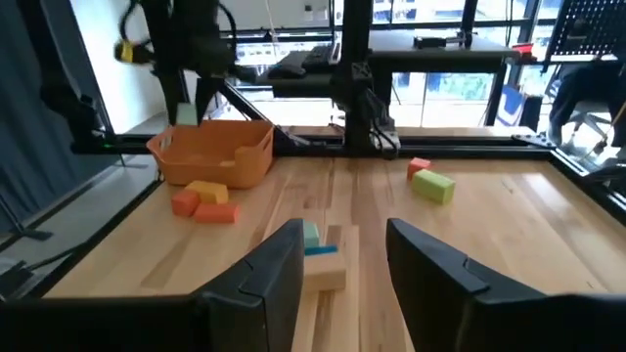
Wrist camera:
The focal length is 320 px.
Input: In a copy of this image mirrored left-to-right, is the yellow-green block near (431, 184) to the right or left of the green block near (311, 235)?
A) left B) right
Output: A
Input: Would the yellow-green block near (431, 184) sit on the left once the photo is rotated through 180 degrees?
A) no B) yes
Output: B
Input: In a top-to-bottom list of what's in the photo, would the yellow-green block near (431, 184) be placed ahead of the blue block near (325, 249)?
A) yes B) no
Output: A
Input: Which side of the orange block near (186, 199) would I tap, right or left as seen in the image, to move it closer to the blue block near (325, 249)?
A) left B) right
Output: A
